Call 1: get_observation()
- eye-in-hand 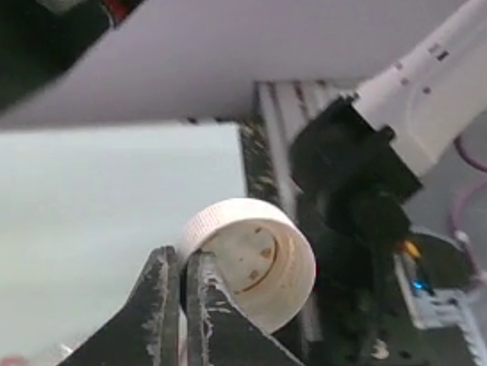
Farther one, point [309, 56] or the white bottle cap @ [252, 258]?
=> point [309, 56]
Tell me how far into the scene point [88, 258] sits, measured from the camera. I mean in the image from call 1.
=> 59.8 cm
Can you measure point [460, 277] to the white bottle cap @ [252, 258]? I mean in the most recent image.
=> 46.6 cm
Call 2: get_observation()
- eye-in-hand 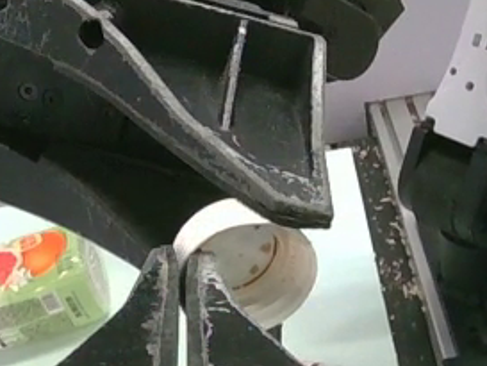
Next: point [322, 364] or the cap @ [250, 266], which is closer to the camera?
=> the cap @ [250, 266]
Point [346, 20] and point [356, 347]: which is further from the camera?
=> point [356, 347]
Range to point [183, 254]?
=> 14.4 cm
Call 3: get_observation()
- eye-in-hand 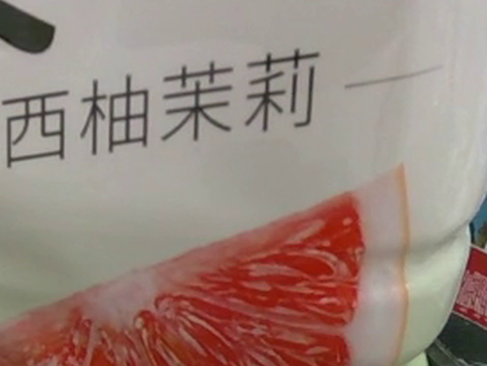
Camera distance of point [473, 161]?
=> 7.1 cm
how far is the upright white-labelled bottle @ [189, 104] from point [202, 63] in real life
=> 0.4 cm
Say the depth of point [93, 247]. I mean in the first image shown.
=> 60.9 cm
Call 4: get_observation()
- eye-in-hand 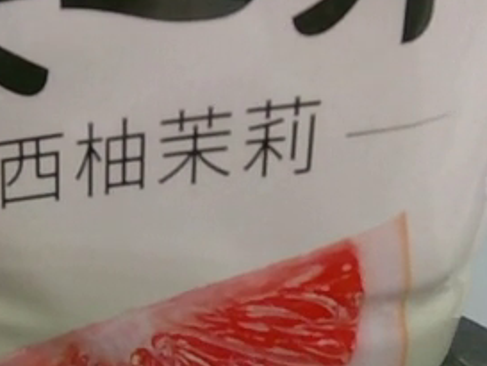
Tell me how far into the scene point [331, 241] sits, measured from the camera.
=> 7.0 cm
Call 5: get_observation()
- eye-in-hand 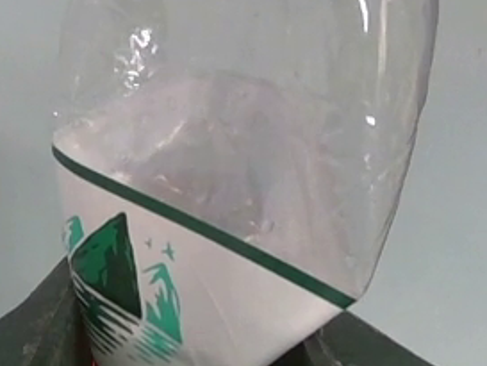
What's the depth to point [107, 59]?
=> 11.1 cm
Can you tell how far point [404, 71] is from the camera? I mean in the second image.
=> 81.3 cm
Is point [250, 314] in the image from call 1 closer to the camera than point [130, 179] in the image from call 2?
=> yes
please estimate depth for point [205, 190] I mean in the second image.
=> 20.3 cm
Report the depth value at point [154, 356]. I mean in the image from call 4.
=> 7.3 cm
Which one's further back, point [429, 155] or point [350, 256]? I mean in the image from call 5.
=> point [429, 155]
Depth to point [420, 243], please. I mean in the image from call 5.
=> 29.6 cm
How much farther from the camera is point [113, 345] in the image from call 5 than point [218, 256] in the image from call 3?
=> 3.8 cm
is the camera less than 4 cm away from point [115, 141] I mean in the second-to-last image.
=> no
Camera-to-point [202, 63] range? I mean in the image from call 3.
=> 6.3 cm
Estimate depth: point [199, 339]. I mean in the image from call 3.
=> 7.1 cm
